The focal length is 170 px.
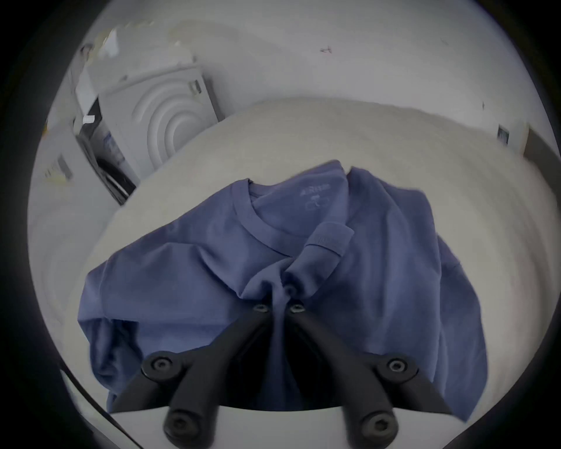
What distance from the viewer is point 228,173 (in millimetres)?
253

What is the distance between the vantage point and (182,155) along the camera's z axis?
0.396 metres

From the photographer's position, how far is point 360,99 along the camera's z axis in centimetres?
60.0

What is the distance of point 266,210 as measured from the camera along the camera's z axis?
0.530 ft

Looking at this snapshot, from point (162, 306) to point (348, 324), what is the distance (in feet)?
0.526

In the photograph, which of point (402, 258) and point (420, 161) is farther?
point (420, 161)

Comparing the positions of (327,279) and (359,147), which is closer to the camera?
(327,279)

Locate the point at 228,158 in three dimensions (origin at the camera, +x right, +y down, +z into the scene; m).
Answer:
(-0.102, -0.128, 0.294)

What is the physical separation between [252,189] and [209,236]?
7.4 centimetres

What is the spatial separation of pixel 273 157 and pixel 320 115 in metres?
0.308

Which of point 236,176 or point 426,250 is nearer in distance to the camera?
point 426,250

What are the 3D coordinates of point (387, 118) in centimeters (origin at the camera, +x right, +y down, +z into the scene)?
(33.5, -33.7, 38.1)

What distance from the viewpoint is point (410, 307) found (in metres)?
0.092

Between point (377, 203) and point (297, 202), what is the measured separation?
7.8 centimetres

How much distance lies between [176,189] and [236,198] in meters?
0.167

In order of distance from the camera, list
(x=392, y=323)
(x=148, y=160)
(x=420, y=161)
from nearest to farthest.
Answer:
(x=392, y=323) → (x=420, y=161) → (x=148, y=160)

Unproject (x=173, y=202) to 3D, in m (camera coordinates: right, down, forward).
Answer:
(-0.177, -0.037, 0.235)

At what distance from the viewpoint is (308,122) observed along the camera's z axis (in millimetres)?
373

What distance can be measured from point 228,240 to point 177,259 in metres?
0.059

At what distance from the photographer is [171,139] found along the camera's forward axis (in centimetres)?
49.6

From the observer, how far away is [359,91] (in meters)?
0.569

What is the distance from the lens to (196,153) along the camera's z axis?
368 millimetres

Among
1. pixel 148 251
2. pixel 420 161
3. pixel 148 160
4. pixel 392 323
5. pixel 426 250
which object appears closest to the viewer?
pixel 392 323
